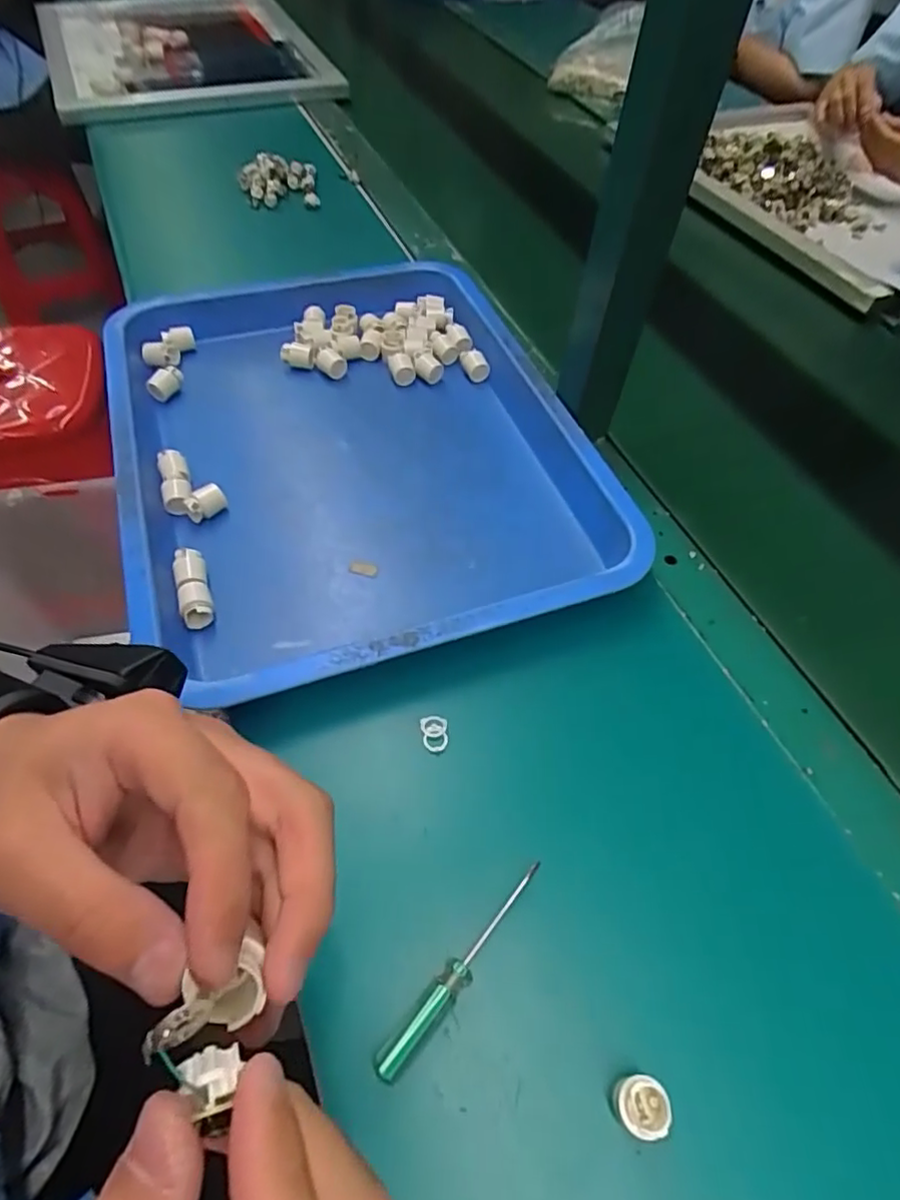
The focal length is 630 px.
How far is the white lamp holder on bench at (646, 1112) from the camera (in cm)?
27.5
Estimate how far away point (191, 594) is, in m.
0.41
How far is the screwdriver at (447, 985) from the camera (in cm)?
30.7
